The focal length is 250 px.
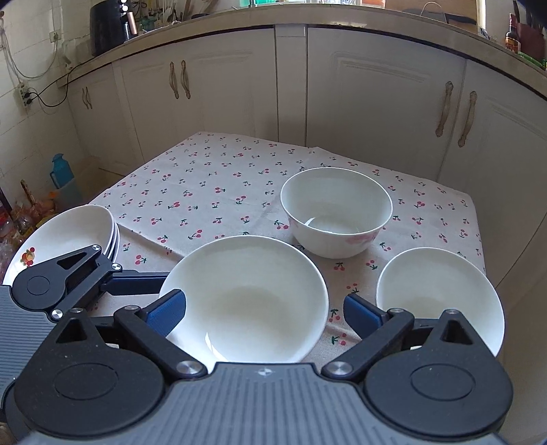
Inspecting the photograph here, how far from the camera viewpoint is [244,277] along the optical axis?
17.1 cm

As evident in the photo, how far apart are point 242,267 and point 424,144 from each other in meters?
0.579

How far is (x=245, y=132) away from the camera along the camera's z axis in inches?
29.85

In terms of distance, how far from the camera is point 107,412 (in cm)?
3.5

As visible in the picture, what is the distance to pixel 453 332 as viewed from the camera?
0.071m

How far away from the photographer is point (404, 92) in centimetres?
45.3

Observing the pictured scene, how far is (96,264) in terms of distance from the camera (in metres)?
0.156

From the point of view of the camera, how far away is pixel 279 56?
54.1 centimetres

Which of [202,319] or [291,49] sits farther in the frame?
[291,49]

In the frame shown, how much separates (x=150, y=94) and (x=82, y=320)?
3.407 feet

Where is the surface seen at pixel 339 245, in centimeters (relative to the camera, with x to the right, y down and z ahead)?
(6.4, 1.0, 21.0)

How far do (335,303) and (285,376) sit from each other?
6.51 inches

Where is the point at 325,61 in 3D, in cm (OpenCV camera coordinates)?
(14.7, -41.6, 49.8)

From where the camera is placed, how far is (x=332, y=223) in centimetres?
28.4

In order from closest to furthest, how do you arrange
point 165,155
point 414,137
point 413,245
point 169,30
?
point 413,245 → point 165,155 → point 414,137 → point 169,30

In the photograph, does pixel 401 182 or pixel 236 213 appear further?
pixel 401 182

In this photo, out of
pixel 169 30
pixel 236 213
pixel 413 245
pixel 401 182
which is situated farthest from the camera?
pixel 169 30

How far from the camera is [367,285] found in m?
0.217

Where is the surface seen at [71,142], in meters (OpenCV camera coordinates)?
(-1.372, -0.649, 1.331)

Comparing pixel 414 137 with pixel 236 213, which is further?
pixel 414 137

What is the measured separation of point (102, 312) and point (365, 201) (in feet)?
0.976

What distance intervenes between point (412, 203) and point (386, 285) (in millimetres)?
194

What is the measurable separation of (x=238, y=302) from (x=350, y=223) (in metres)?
0.174
